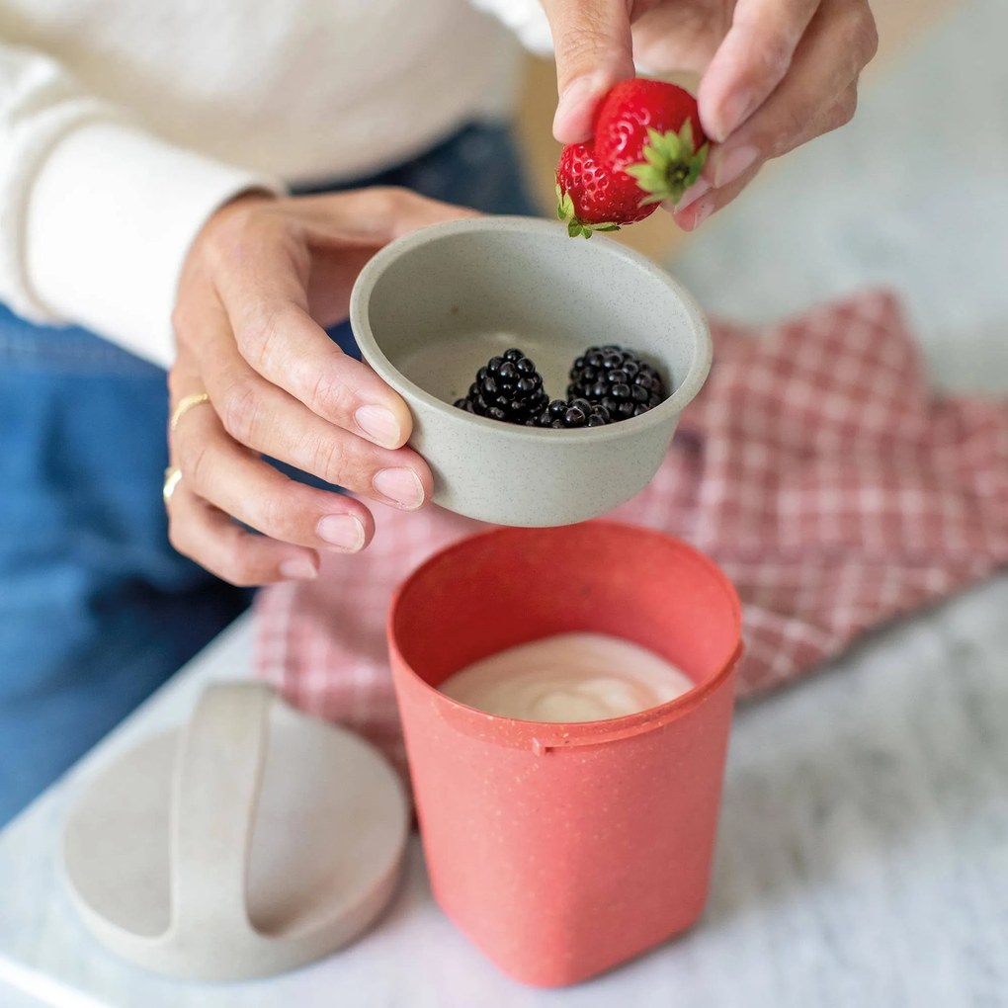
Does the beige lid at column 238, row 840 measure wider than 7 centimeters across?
yes
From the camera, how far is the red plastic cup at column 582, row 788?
approximately 47.8 centimeters
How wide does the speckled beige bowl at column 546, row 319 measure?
approximately 9.3 centimeters
